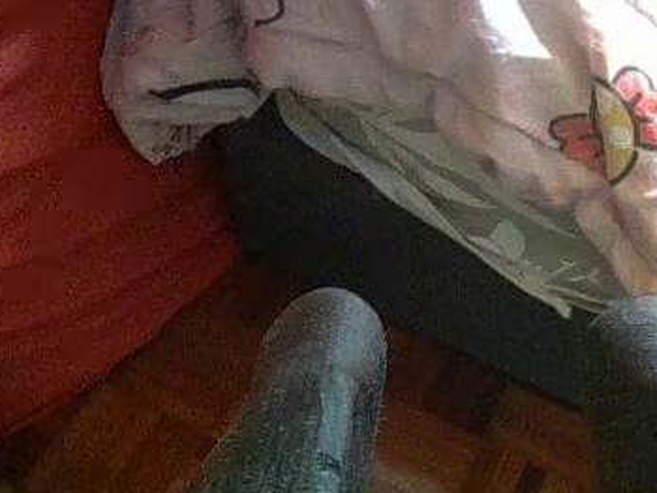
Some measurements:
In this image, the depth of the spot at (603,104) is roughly 46.9 cm.
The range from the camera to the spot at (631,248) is 49.6 cm.
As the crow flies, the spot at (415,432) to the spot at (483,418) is 7.5 cm.
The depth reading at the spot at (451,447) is 77.9 cm.
